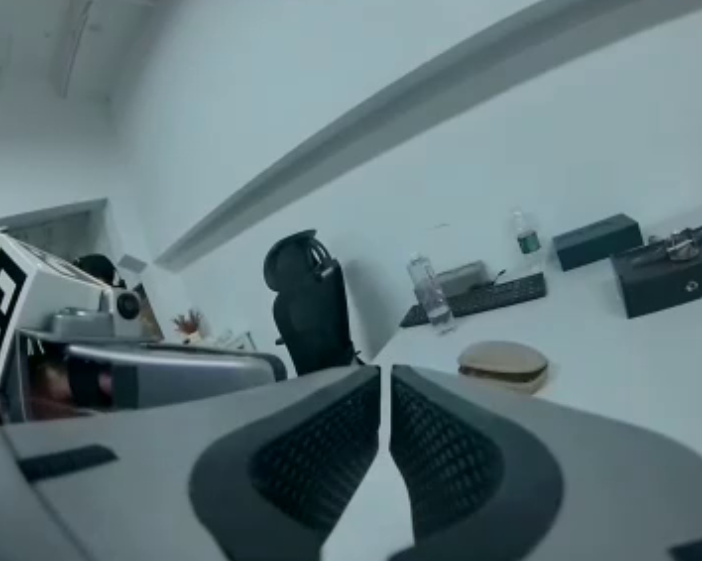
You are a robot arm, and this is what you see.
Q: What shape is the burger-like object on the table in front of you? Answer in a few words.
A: Rounded and slightly flattened
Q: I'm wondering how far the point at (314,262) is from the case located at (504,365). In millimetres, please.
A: 775
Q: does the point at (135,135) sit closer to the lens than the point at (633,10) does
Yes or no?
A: no
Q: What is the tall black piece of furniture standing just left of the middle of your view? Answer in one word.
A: Chair
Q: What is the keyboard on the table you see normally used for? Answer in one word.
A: Typing
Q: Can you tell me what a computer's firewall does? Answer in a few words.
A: Blocks unwanted network traffic
